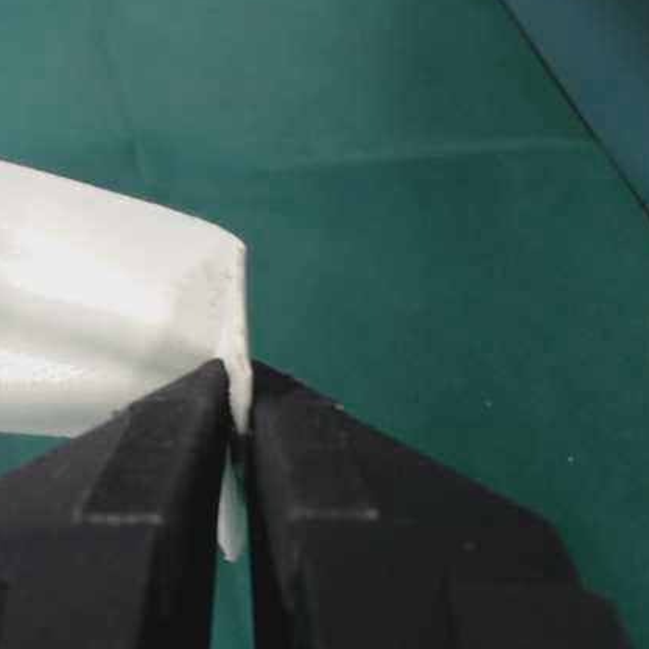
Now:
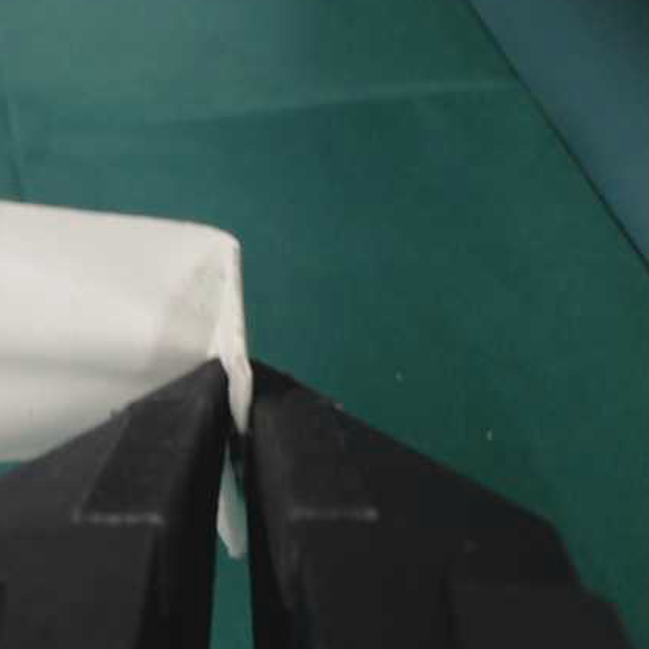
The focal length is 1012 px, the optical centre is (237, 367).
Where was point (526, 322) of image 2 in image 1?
[600, 356]
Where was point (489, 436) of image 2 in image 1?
[566, 455]
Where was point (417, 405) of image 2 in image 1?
[502, 425]
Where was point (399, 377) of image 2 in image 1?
[485, 400]
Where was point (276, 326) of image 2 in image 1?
[374, 351]
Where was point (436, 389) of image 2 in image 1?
[518, 412]
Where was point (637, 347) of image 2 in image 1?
out of view
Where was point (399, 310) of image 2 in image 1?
[484, 341]
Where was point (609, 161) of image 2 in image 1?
out of view
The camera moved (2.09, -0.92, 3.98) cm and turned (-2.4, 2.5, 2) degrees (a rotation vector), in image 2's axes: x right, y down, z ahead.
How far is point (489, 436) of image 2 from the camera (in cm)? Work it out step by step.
Same point in image 1: (566, 455)
Lens distortion: small
Corrected for the turn = (566, 455) rotated by (2.4, -2.5, -2) degrees = (519, 401)
Disparity in y = 401 - 436 = -35 px
Pixels from centre = 401 - 367 = 34 px
Depth = (focal length × move down - pixels from centre × move ahead) / disparity = (1012 × (-0.92) - 34 × 3.98) / (-35) = (-931.04 - 135.32) / (-35) = -1066.36 / (-35) = 30.5 cm
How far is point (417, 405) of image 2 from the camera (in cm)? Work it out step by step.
Same point in image 1: (502, 425)
Lens distortion: small
Corrected for the turn = (502, 425) rotated by (2.4, -2.5, -2) degrees = (456, 374)
Disparity in x = 456 - 417 = 39 px
Pixels from centre = 456 - 237 = 219 px
Depth = (focal length × move right - pixels from centre × move ahead) / disparity = (1012 × 2.09 - 219 × 3.98) / 39 = (2115.08 - 871.62) / 39 = 1243.46 / 39 = 31.9 cm
